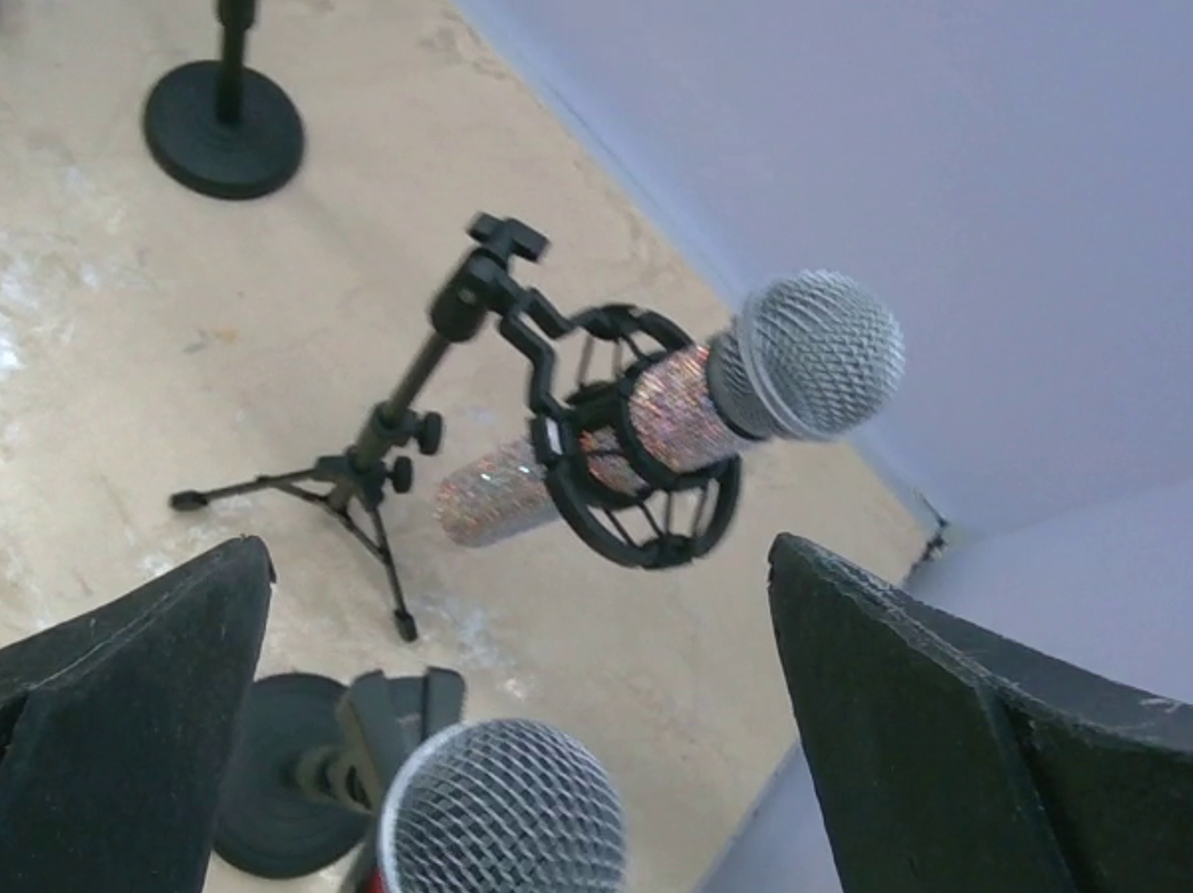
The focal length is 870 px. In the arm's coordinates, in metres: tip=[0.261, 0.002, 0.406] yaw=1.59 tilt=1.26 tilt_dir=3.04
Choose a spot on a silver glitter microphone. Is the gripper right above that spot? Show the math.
Silver glitter microphone: at (697, 399)
Going straight down, the gripper lands at: (370, 703)
Error right in the image: about 0.087 m
Error up in the image: about 0.090 m
Image right, in the arm's axes = (cos(yaw), sin(yaw)) = (cos(1.59), sin(1.59)) = (-0.019, 1.000)
Image up, in the arm's axes = (-sin(yaw), cos(yaw)) = (-1.000, -0.019)
Move = error right * image right + error up * image up = 0.087 * (-0.019, 1.000) + 0.090 * (-1.000, -0.019) = (-0.092, 0.085) m
New position = tip + move = (0.261, 0.002) + (-0.092, 0.085) = (0.169, 0.087) m
Length of the move = sqrt((-0.092)^2 + 0.085^2) = 0.125 m
Lined up (within 0.02 m)? 0.125 >= 0.02, so no
